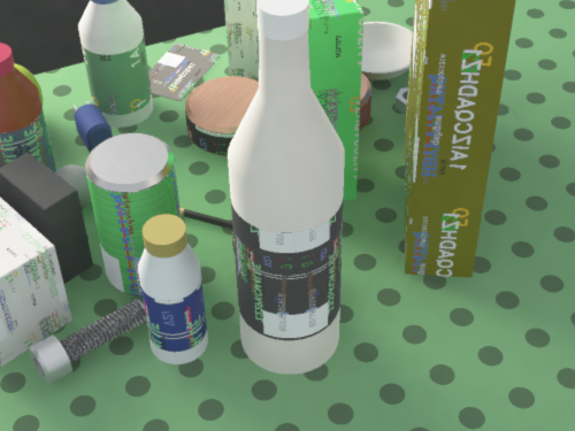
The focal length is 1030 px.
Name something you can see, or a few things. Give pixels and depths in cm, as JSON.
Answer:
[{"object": "bottle", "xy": [115, 54], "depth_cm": 92.4}, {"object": "charger", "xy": [91, 125], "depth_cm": 92.8}, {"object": "box", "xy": [455, 86], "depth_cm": 70.4}]

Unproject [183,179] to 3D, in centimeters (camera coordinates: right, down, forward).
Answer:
(-9.4, -3.2, 92.7)

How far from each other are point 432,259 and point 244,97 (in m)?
0.251

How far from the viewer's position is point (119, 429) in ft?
2.418

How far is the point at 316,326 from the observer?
74.0 cm

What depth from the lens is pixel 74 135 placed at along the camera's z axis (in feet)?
3.199

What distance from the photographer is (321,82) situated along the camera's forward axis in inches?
31.72

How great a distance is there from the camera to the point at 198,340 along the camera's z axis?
77.1 cm

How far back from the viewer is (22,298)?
75.5cm

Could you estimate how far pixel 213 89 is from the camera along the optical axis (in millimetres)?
966

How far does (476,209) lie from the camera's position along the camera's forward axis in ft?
2.567

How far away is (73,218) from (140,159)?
0.086 meters

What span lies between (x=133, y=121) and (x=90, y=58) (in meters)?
0.079

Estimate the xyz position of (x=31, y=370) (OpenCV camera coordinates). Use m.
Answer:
(-0.193, 0.117, 0.776)
